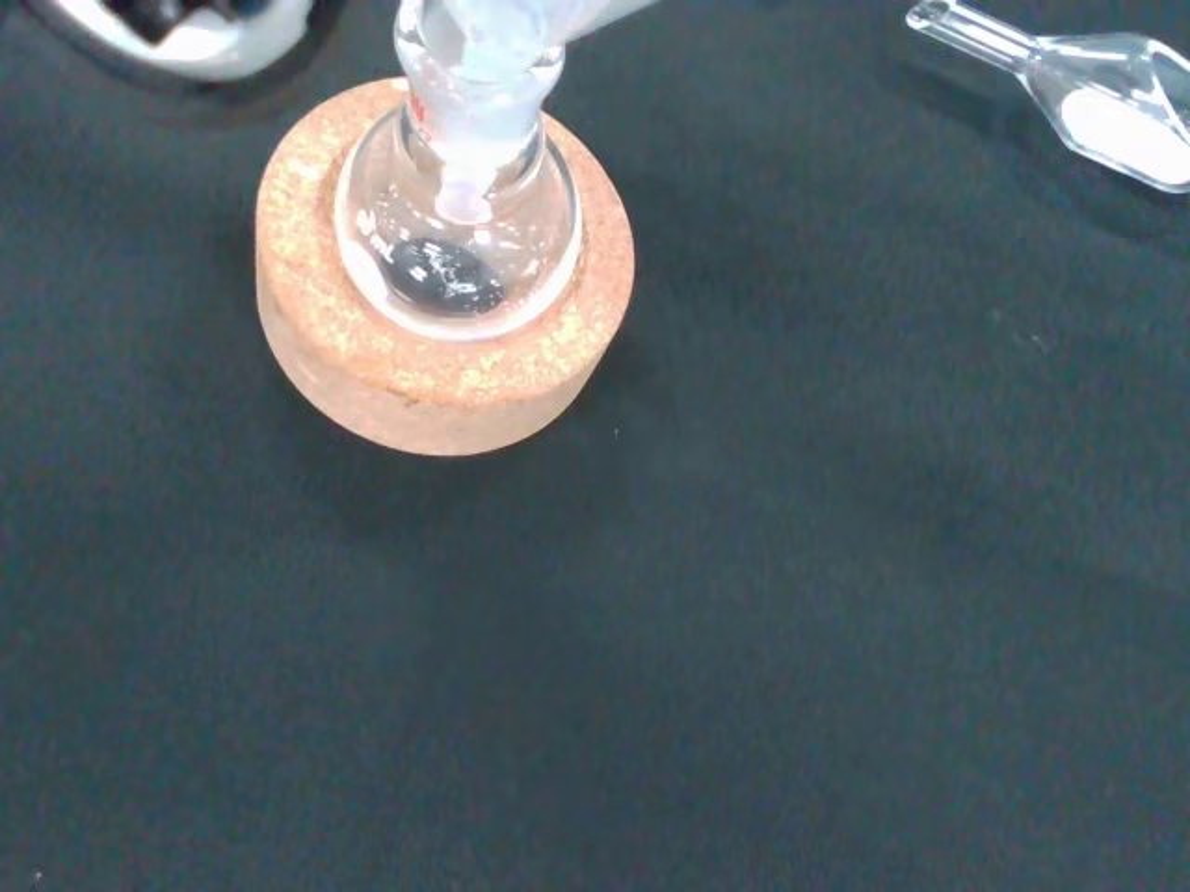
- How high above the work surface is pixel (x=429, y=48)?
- 4 inches
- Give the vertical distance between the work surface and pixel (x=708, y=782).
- 0 inches
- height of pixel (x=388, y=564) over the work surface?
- 0 inches
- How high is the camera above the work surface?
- 9 inches
